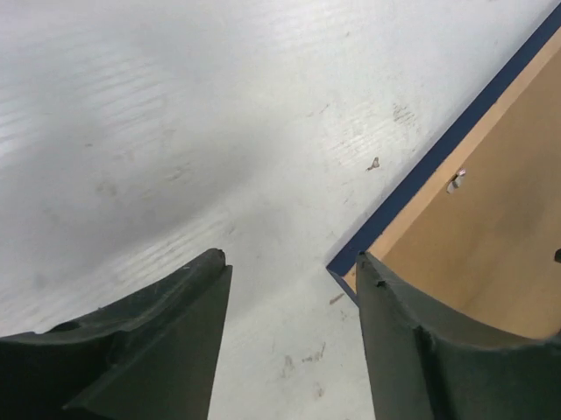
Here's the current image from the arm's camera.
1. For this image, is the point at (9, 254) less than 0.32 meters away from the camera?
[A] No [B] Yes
B
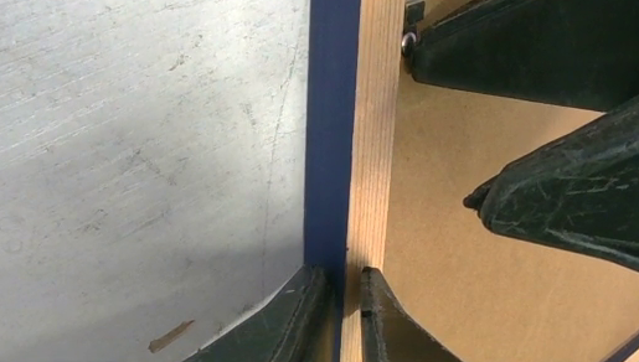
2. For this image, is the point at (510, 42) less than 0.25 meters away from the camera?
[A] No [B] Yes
B
